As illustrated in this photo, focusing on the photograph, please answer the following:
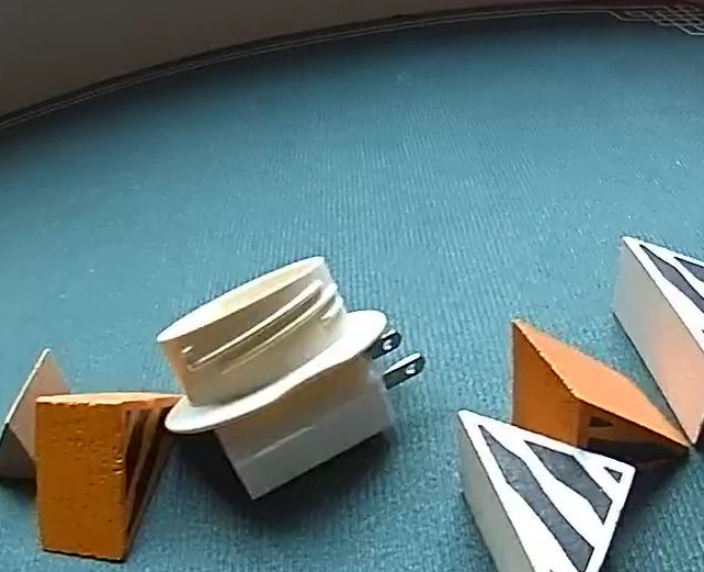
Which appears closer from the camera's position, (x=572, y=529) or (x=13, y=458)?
(x=572, y=529)

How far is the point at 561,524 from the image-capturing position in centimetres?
11.9

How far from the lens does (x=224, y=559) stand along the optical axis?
0.157 metres

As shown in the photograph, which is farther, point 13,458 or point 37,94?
point 37,94

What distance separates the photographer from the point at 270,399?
0.156 metres

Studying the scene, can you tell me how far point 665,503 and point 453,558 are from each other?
56 millimetres

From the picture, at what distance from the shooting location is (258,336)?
161mm

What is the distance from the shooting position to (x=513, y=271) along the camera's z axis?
232mm

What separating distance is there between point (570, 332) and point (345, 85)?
24.8 centimetres

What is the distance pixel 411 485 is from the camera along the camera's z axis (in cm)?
16.8

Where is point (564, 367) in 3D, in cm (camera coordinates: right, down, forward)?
(4.8, 1.7, 14.6)

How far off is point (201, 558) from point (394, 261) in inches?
5.05

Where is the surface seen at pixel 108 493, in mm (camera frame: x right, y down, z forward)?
(-65, 52, 163)

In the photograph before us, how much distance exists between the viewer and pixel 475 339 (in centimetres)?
20.7

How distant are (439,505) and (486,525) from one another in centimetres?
2.1

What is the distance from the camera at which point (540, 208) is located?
0.859ft

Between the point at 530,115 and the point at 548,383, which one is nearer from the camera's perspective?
the point at 548,383

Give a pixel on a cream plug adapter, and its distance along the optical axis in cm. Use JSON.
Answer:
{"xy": [288, 380], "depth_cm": 16.0}
